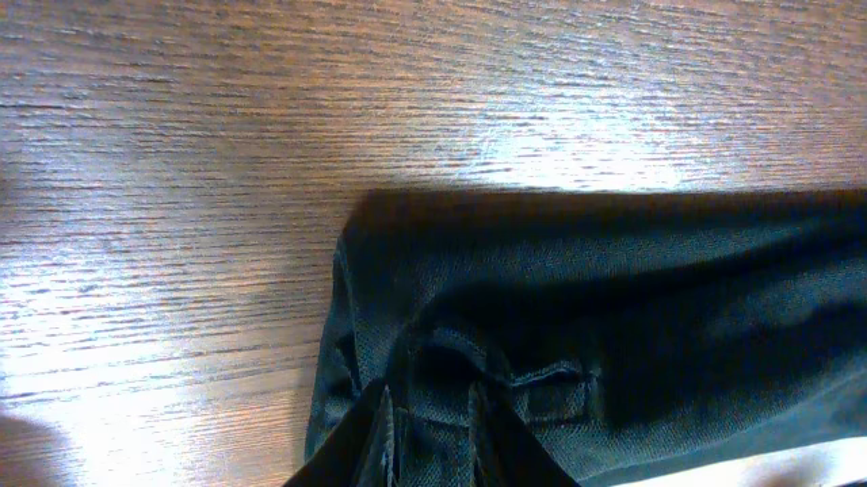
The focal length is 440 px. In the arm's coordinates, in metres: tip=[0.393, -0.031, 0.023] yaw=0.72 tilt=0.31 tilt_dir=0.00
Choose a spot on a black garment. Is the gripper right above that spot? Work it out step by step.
Black garment: at (654, 332)
Where the gripper would land: (411, 322)
Error right in the picture: about 0.079 m
Error up in the picture: about -0.022 m
Picture right, in the arm's axes = (cos(yaw), sin(yaw)) = (cos(0.72), sin(0.72)) = (0.752, 0.659)
Picture up, in the arm's axes = (-sin(yaw), cos(yaw)) = (-0.659, 0.752)
Move = error right * picture right + error up * picture up = 0.079 * (0.752, 0.659) + (-0.022) * (-0.659, 0.752) = (0.074, 0.036) m
Goal = tip + move = (0.393, -0.031) + (0.074, 0.036) = (0.467, 0.005) m
Distance to move = sqrt(0.074^2 + 0.036^2) = 0.082 m
Lined up (within 0.02 m)? 0.082 >= 0.02, so no
